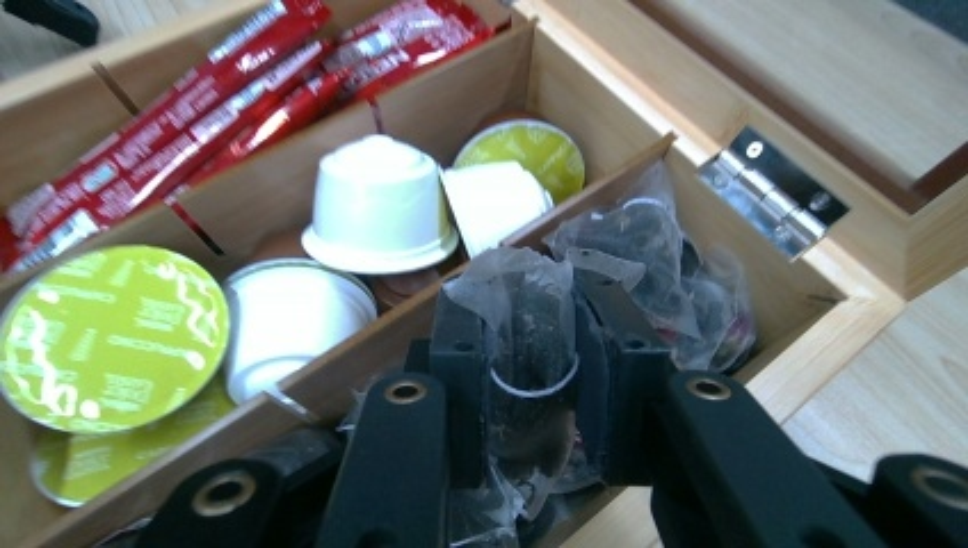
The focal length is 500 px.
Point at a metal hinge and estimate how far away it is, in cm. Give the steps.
Position in the image: (761, 183)
Endpoints: (725, 151), (823, 237)
Size in pixels = √((823 − 725)² + (237 − 151)²) = 130 px
Physical size ≈ 3.8 cm
Distance from the camera = focal length × physical size ÷ size in pixels = 500 × 3.8 ÷ 130 = 14.6 cm
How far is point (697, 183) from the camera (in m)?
0.156
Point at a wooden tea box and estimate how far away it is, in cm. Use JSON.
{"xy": [825, 78], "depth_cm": 27.4}
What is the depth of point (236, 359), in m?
0.142
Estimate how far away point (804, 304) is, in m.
0.146
